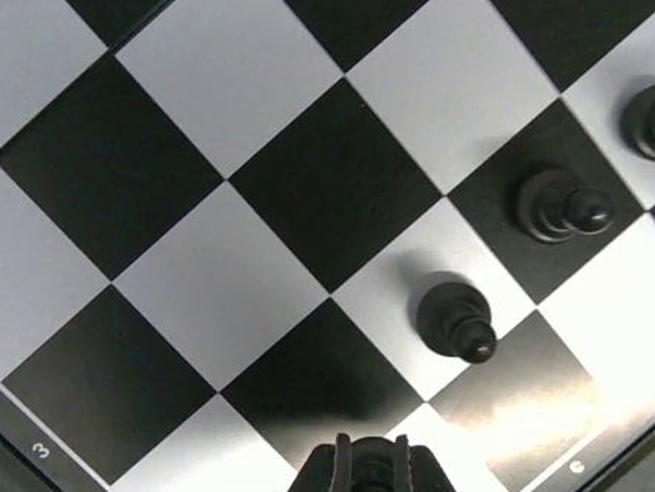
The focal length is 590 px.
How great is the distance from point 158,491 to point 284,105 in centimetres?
8.6

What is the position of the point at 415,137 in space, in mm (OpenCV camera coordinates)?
(18, -22, 119)

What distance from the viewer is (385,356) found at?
0.124 metres

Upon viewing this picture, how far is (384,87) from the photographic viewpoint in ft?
0.389

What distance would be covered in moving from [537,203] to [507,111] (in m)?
0.020

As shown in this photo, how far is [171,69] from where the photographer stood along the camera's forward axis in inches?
4.64

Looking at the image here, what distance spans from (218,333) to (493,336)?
5.6 centimetres

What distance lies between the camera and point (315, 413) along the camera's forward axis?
12.5cm

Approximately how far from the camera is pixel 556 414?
0.126m

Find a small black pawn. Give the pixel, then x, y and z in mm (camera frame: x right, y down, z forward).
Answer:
[370, 483], at (7, 36, 87)

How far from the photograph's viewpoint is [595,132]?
0.119 m

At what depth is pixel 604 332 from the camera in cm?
12.4

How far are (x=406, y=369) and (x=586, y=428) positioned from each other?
0.144 feet

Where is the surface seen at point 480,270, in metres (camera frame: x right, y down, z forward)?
(0.032, 0.005, 0.122)

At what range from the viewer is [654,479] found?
0.145m
